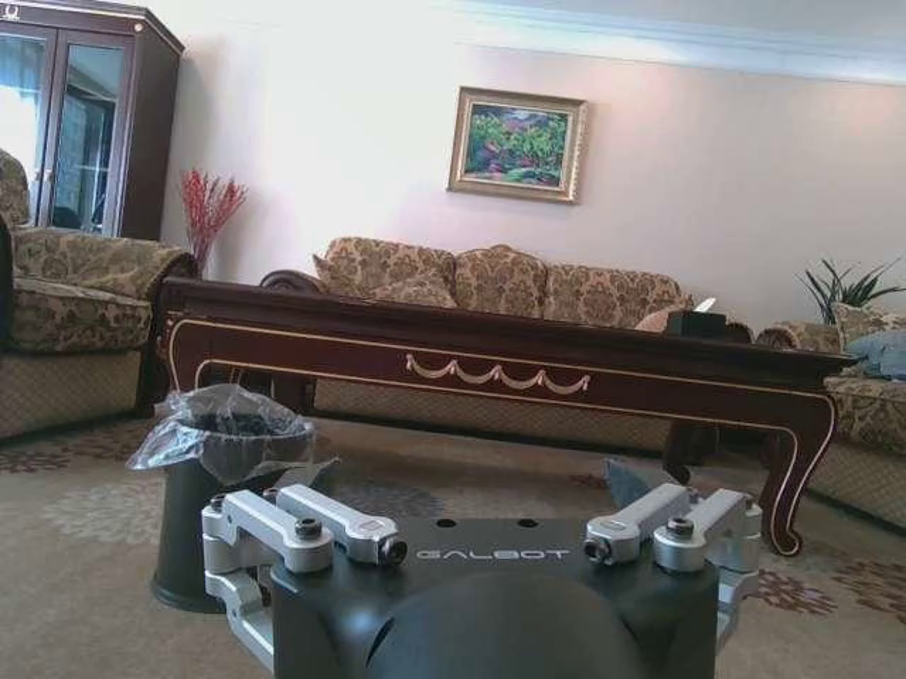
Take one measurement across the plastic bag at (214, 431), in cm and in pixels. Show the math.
Physical span ≈ 23.3 cm
Edges: (160, 422), (314, 448)
Span in pixels = √((314 - 160)² + (448 - 422)²) = 156 px
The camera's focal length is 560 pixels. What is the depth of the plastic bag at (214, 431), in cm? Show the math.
Distance = focal length × physical span / span in pixels = 560 × 23.3 / 156 = 83.6 cm
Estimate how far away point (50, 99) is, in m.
3.139
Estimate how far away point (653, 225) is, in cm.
344.4
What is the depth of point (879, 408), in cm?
166.8
